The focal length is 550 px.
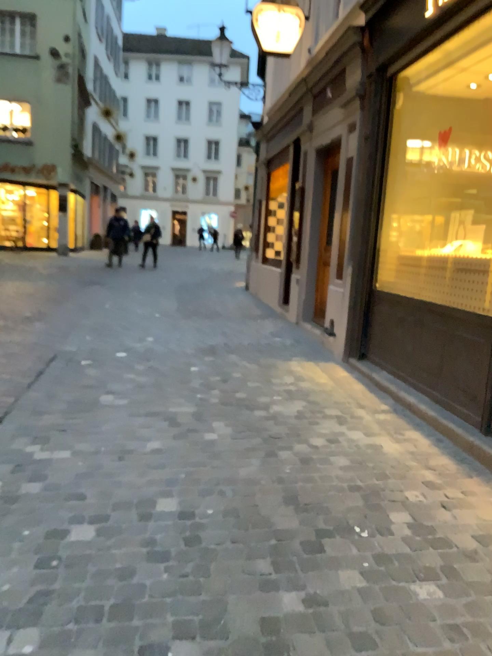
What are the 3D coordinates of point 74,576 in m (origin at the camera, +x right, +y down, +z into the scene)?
(-0.61, 0.91, 1.95)

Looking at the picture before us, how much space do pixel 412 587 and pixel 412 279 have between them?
3.02 metres

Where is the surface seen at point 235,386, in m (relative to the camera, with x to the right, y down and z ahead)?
(-0.07, 0.52, 4.31)

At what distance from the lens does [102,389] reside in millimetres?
4113

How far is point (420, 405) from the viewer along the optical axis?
3910mm

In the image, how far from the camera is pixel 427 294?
421cm

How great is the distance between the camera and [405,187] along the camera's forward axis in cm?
454

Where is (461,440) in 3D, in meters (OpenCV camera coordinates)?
(1.29, 0.72, 3.28)

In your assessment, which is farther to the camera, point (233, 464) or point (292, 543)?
point (233, 464)

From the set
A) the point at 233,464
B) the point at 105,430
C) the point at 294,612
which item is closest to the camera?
the point at 294,612

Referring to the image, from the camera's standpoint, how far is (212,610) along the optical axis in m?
1.81

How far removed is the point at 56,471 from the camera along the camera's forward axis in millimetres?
2768

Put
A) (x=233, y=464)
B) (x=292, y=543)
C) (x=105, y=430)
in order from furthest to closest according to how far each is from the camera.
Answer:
(x=105, y=430) > (x=233, y=464) > (x=292, y=543)

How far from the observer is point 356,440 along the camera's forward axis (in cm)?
330

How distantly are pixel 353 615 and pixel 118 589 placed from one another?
80 cm

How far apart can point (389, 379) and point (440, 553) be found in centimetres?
243

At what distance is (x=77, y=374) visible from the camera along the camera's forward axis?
447 cm

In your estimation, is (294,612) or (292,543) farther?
(292,543)

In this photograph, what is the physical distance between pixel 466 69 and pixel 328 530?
3581mm

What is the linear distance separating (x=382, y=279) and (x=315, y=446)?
213 cm

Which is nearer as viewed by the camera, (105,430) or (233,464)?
(233,464)

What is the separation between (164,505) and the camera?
8.11ft

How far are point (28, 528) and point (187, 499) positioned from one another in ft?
2.23
